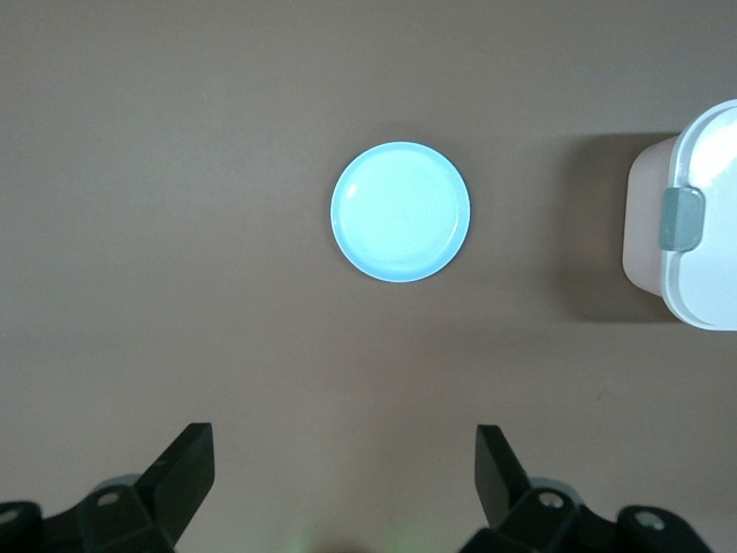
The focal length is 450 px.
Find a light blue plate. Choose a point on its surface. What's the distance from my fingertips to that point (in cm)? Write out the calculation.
Where the fingertips would meet: at (344, 450), depth ~ 16.4 cm
Light blue plate: at (400, 210), depth ~ 61.2 cm
Forward = object depth - fingertip depth = 61.2 - 16.4 = 44.8 cm
Right of the fingertips ~ 4.9 cm
Down from the fingertips ~ -16.0 cm
Distance = sqrt(forward**2 + right**2 + down**2) = sqrt(44.8**2 + 4.9**2 + (-16.0)**2) = 47.8 cm
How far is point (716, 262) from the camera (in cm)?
46.3
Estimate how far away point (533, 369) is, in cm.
64.6
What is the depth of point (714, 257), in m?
0.462
